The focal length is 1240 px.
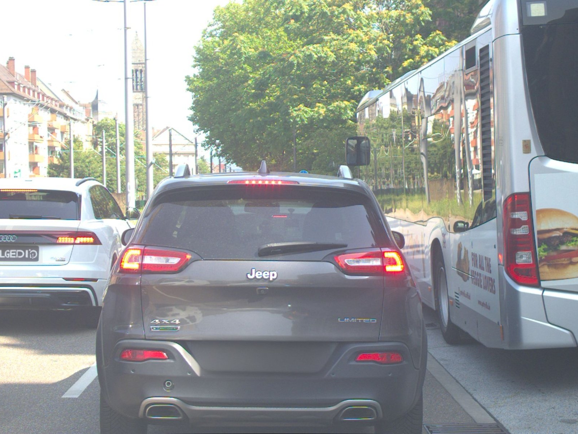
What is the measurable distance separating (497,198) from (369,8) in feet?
203

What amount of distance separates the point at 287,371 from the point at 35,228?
685 cm

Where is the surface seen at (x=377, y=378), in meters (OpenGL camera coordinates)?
(0.45, -0.82, -6.33)

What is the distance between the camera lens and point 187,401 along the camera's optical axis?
20.6 ft

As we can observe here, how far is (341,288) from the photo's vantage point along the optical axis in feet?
20.7

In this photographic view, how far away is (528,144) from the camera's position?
8.74m

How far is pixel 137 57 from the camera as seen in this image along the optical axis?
44.9m

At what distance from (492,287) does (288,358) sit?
3105 millimetres

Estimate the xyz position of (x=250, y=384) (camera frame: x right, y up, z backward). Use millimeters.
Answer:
(-196, -851, -6351)

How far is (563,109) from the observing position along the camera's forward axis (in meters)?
8.79

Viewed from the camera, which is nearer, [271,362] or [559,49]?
[271,362]

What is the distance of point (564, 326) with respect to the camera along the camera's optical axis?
29.0ft

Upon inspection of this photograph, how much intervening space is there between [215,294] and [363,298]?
0.76 metres

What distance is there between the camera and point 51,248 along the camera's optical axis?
502 inches

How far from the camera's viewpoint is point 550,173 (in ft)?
28.8

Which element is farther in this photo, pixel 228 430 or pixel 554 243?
pixel 554 243

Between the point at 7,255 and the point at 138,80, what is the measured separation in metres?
33.0

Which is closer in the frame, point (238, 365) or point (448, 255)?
point (238, 365)

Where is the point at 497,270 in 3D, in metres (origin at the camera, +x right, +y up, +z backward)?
(1.61, -0.41, -9.58)

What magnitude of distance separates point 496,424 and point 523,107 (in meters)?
2.19

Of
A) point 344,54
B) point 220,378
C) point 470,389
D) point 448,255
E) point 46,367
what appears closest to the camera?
point 220,378

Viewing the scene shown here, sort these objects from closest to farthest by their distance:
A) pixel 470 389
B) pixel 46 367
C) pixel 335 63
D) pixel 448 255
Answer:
pixel 470 389, pixel 46 367, pixel 448 255, pixel 335 63

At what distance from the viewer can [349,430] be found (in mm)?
6900
